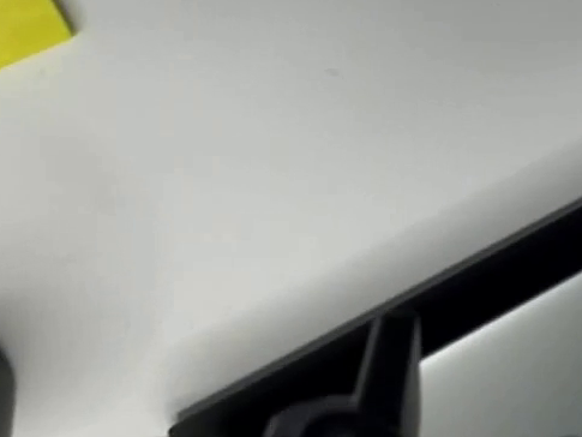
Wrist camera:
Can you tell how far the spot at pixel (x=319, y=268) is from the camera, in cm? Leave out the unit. 44.0
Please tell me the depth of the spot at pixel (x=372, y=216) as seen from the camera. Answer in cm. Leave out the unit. 43.6
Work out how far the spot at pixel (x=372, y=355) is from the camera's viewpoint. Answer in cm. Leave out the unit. 13.9
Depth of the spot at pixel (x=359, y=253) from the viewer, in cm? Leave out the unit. 44.0
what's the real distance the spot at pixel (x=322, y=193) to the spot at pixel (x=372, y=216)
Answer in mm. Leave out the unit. 28
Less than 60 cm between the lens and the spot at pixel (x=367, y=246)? yes
